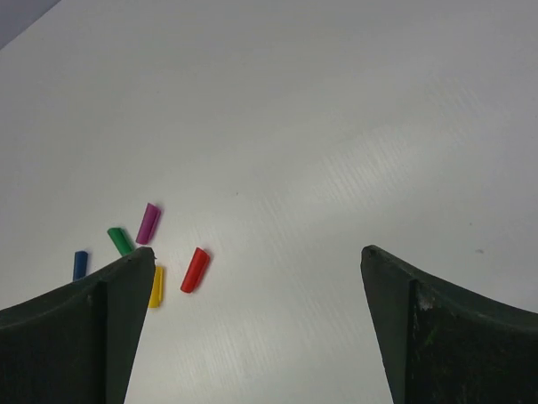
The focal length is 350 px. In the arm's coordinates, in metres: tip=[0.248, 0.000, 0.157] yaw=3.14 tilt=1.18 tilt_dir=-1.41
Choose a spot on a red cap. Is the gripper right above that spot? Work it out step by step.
Red cap: at (198, 264)
Where the gripper would land: (327, 278)
Error right in the image ≈ -0.115 m
Error up in the image ≈ 0.016 m
Image right, in the arm's axes = (cos(yaw), sin(yaw)) = (cos(3.14), sin(3.14)) = (-1.000, 0.002)
Image up, in the arm's axes = (-sin(yaw), cos(yaw)) = (-0.002, -1.000)
Move = error right × image right + error up × image up = -0.115 × (-1.000, 0.002) + 0.016 × (-0.002, -1.000) = (0.115, -0.016) m
New position = tip + move = (0.248, 0.000) + (0.115, -0.016) = (0.363, -0.016) m
Length of the move = √(0.115² + (-0.016)²) = 0.116 m
Lined up (within 0.02 m)? 0.116 ≥ 0.02, so no
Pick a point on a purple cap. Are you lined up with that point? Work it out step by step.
Purple cap: at (151, 215)
Where the gripper would land: (327, 278)
Error right in the image ≈ -0.170 m
Error up in the image ≈ 0.067 m
Image right, in the arm's axes = (cos(yaw), sin(yaw)) = (cos(3.14), sin(3.14)) = (-1.000, 0.002)
Image up, in the arm's axes = (-sin(yaw), cos(yaw)) = (-0.002, -1.000)
Move = error right × image right + error up × image up = -0.170 × (-1.000, 0.002) + 0.067 × (-0.002, -1.000) = (0.170, -0.067) m
New position = tip + move = (0.248, 0.000) + (0.170, -0.067) = (0.418, -0.067) m
Length of the move = √(0.170² + (-0.067)²) = 0.183 m
Lined up (within 0.02 m)? 0.183 ≥ 0.02, so no
